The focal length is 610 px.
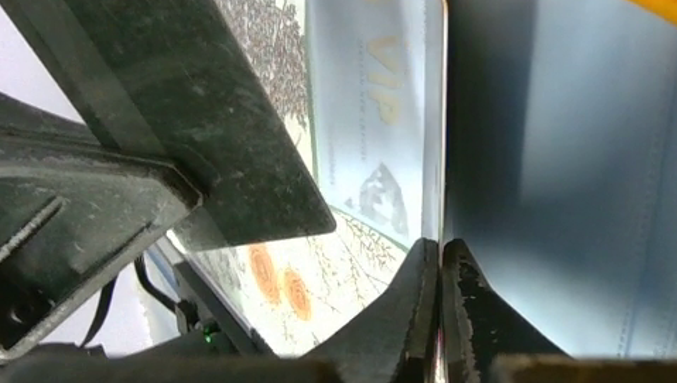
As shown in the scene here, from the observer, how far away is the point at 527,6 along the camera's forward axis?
126 mm

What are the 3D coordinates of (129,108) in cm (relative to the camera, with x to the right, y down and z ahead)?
(-4.9, -2.0, 15.5)

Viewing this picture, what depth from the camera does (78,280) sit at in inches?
7.43

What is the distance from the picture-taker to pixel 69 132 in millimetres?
177

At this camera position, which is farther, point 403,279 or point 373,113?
point 373,113

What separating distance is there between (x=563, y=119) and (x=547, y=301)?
0.047 metres

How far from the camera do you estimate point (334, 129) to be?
8.29 inches

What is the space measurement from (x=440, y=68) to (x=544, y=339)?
0.086 meters

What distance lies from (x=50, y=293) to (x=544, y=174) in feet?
0.485

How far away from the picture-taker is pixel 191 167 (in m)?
0.161

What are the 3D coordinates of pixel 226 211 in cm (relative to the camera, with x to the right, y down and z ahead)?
(-2.8, 0.5, 16.7)

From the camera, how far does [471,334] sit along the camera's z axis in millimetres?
86

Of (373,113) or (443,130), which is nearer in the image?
(443,130)

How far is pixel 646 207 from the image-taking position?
113 mm

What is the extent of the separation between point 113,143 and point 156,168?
14 millimetres

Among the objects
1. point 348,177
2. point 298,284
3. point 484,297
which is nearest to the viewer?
point 484,297

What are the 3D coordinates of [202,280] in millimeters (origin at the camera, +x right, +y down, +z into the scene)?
(-92, 62, 450)

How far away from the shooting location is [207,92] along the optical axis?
0.145 m

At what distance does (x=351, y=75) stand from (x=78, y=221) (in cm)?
8.7

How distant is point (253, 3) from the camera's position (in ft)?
0.852

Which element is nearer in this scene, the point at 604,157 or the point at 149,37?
the point at 604,157

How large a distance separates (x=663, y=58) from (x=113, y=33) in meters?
0.115

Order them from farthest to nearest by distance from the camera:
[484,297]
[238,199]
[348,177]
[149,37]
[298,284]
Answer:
[298,284] > [348,177] > [238,199] > [149,37] > [484,297]
